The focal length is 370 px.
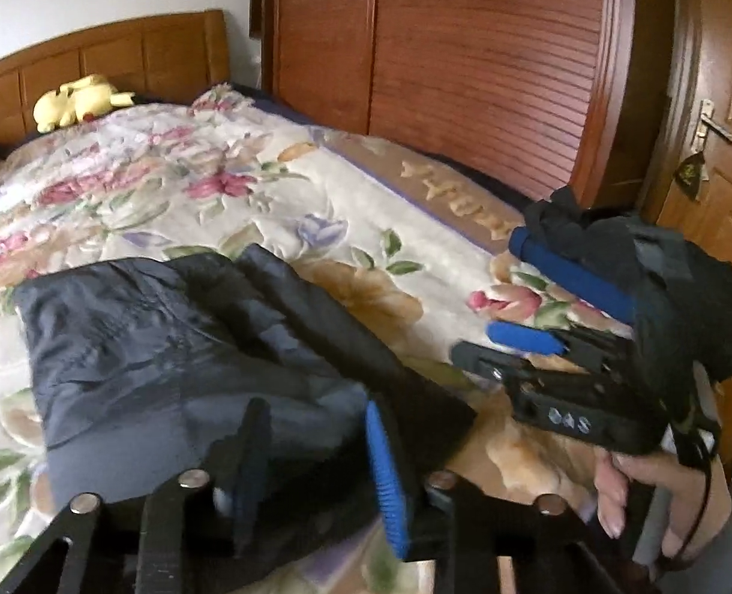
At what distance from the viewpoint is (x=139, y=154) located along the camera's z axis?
2.734 ft

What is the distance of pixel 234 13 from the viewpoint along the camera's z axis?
1.389 meters

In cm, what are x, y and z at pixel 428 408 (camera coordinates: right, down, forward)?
(4.8, 8.2, 26.1)

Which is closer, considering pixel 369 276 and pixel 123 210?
pixel 369 276

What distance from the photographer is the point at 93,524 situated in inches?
1.92

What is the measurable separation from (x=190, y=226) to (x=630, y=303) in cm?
60.3

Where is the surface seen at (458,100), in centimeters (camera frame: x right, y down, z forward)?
(22.1, -44.4, 73.4)

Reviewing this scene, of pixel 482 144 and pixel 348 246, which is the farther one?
pixel 482 144

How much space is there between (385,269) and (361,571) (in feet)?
1.142

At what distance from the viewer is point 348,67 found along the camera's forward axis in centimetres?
97.7

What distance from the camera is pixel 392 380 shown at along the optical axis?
0.271m

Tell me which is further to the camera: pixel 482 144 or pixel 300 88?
pixel 300 88

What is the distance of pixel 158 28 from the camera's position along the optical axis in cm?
116.5

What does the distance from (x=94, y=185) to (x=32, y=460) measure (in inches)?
27.86

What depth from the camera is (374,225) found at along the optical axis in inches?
21.19

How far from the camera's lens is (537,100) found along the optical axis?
0.586 m

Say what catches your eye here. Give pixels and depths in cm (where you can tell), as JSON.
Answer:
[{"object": "bed", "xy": [449, 205], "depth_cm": 56.6}, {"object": "dark garment", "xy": [185, 349]}]

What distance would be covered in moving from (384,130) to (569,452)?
3.059 ft
